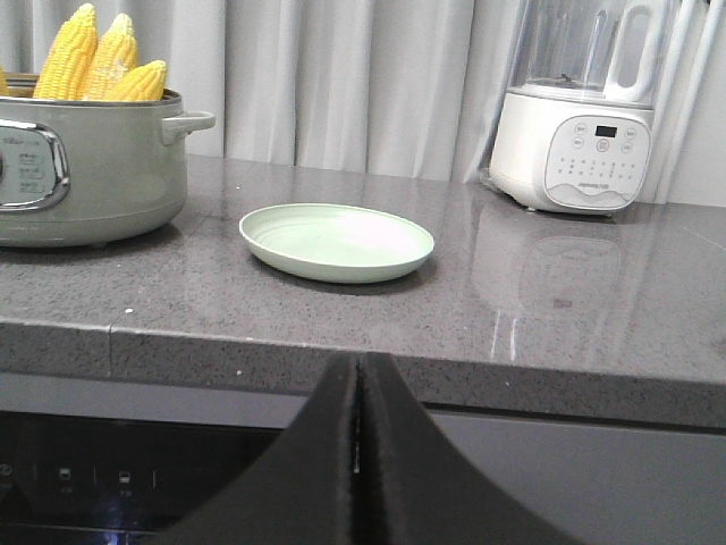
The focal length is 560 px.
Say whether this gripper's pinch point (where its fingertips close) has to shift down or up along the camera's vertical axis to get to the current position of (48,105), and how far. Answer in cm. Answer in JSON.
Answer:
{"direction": "up", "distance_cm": 14.8}

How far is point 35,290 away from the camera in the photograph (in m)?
0.441

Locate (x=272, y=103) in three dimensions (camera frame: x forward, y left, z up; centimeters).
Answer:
(97.3, 15.6, 25.9)

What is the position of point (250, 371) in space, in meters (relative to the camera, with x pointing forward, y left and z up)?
(0.412, 0.082, -0.086)

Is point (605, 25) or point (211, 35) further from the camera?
point (211, 35)

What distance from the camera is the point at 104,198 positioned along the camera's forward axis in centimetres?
49.2

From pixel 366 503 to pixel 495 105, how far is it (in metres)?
0.946

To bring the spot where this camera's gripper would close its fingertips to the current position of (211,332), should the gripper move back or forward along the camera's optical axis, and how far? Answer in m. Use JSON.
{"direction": "forward", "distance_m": 0.288}

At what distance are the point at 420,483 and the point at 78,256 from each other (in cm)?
51.2

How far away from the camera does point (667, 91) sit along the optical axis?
97.0 centimetres

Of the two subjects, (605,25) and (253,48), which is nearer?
(605,25)

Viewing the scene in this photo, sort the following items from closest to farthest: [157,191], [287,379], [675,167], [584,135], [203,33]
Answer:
[287,379] → [157,191] → [584,135] → [203,33] → [675,167]

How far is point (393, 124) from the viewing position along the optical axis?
99.7cm

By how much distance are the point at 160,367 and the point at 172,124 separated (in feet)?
0.773

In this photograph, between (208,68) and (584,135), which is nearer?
(584,135)

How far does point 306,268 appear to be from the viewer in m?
0.489

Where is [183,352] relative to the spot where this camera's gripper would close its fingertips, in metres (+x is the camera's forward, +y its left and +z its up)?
(0.285, 0.129, -0.040)

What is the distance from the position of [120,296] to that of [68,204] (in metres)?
0.097

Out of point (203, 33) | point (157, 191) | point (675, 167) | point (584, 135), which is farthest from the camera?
point (675, 167)

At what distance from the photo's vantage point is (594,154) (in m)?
0.793

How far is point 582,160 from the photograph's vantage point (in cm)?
79.5

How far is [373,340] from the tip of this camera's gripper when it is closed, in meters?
0.306

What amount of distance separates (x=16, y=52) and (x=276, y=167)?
0.466 m

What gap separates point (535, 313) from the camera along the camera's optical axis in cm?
50.2

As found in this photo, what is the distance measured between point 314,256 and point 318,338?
0.156 metres

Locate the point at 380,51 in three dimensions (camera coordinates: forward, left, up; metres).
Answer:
(0.951, -0.029, 0.340)

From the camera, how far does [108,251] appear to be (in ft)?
1.736
